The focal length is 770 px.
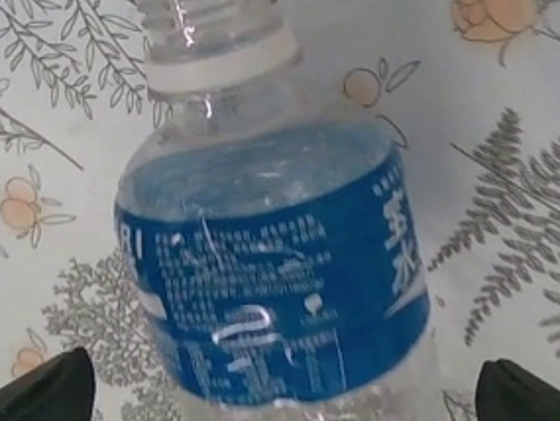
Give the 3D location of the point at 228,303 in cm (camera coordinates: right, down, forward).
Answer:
(-1.0, 1.8, 15.1)

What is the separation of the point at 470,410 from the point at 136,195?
13.4cm

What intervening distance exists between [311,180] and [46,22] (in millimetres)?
88

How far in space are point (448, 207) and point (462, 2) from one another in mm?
53

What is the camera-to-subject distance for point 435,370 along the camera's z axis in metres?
0.230

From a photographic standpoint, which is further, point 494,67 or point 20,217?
point 20,217

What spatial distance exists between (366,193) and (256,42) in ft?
0.116

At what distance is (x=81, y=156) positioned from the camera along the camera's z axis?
21.0 centimetres

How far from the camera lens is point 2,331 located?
24.0 cm

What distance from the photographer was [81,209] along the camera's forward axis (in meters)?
0.217

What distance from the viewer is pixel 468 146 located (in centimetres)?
19.6

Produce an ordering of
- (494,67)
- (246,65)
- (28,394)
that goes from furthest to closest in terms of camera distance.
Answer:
(494,67) > (246,65) > (28,394)

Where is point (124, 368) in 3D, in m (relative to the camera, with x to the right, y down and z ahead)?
(-0.049, 0.050, 0.242)

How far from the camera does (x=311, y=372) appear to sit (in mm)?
157

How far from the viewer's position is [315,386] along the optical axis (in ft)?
0.522

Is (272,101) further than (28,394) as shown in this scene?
Yes

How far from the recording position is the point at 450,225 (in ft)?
0.680

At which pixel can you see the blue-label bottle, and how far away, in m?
[280,296], 0.149 m
